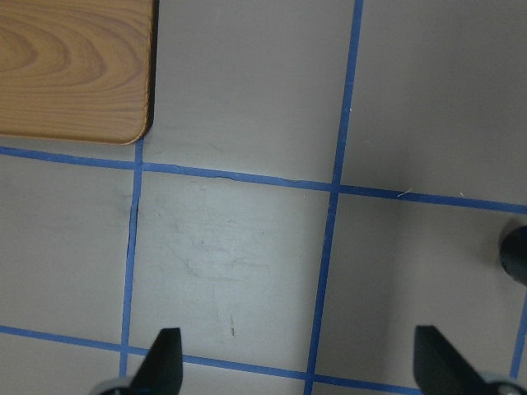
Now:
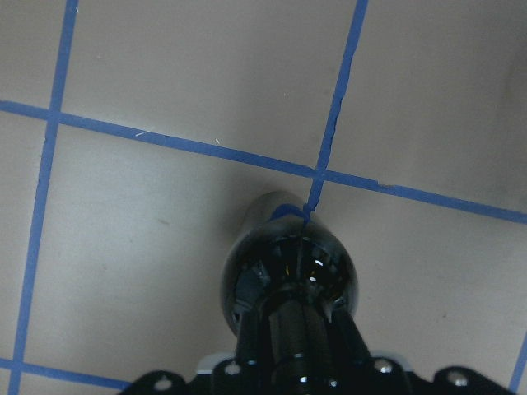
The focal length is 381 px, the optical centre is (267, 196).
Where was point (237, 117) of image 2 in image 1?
[477, 174]
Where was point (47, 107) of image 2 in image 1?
[330, 182]
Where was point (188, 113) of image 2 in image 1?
[438, 175]
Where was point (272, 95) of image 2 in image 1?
[505, 154]
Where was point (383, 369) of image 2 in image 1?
on the gripper
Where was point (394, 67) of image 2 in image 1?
out of view
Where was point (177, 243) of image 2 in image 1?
[433, 276]
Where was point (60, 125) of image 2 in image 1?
[340, 194]
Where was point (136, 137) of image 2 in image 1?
[398, 197]
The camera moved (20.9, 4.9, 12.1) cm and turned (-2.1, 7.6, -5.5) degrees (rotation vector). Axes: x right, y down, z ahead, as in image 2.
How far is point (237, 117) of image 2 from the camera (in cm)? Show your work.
Same point in image 1: (477, 174)
Lens distortion: small
With the camera's turn undone = (477, 174) rotated by (2.1, -7.6, 5.5) degrees = (417, 178)
Shift in x = 417 - 237 = 180 px
Pixels from centre = 417 - 267 = 150 px
Depth = (focal length · move right - pixels from centre · move ahead) / shift = (381 · 20.9 - 150 · 12.1) / 180 = (7962.9 - 1815) / 180 = 6147.9 / 180 = 34.2 cm
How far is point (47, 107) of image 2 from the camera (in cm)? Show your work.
Same point in image 1: (330, 182)
Lens distortion: small
With the camera's turn undone = (330, 182) rotated by (2.1, -7.6, 5.5) degrees = (281, 172)
Shift in x = 281 - 47 = 234 px
Pixels from centre = 281 - 267 = 14 px
Depth = (focal length · move right - pixels from centre · move ahead) / shift = (381 · 20.9 - 14 · 12.1) / 234 = (7962.9 - 169.4) / 234 = 7793.5 / 234 = 33.3 cm
